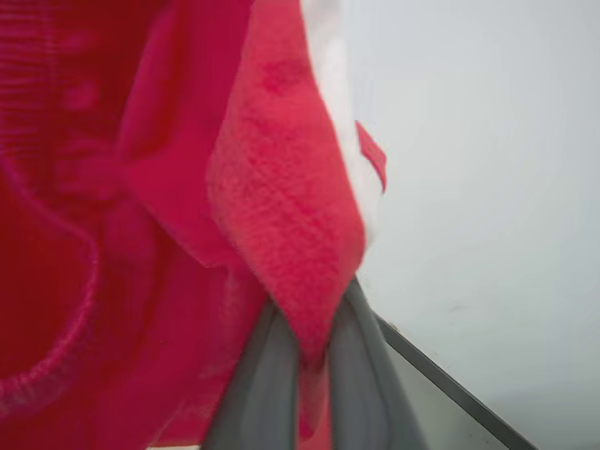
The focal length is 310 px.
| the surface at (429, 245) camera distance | 0.521 m |
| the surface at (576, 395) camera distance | 0.421 m |
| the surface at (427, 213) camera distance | 0.517 m |
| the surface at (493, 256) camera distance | 0.460 m |
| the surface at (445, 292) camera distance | 0.517 m |
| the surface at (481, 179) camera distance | 0.450 m |
